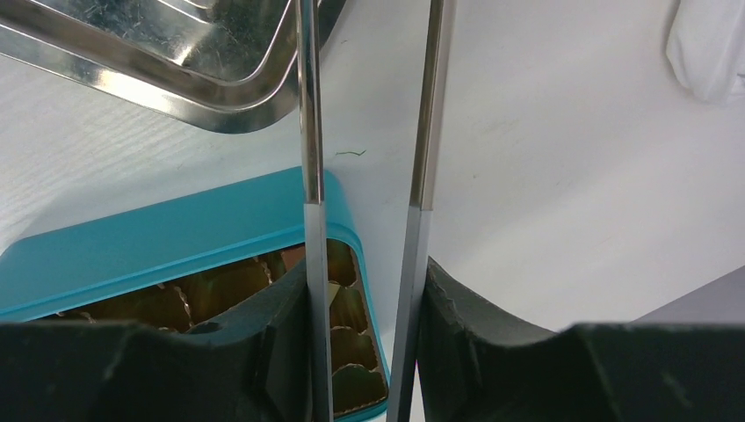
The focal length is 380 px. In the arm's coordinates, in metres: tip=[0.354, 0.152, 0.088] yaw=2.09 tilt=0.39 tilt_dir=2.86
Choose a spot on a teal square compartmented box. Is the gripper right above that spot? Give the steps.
Teal square compartmented box: pixel (75, 267)
Going straight down, the gripper lands at: (327, 163)
Error right in the picture ≈ -0.121 m
Error up in the picture ≈ -0.016 m
Picture right, in the arm's axes = (cos(yaw), sin(yaw)) = (cos(2.09), sin(2.09)) = (-0.496, 0.868)
Picture up, in the arm's axes = (-sin(yaw), cos(yaw)) = (-0.868, -0.496)
Move = error right * picture right + error up * picture up = -0.121 * (-0.496, 0.868) + (-0.016) * (-0.868, -0.496) = (0.074, -0.097) m
Goal = tip + move = (0.354, 0.152) + (0.074, -0.097) = (0.428, 0.055) m
Distance to move = sqrt(0.074^2 + (-0.097)^2) = 0.122 m
Lined up (within 0.02 m)? 0.122 >= 0.02, so no
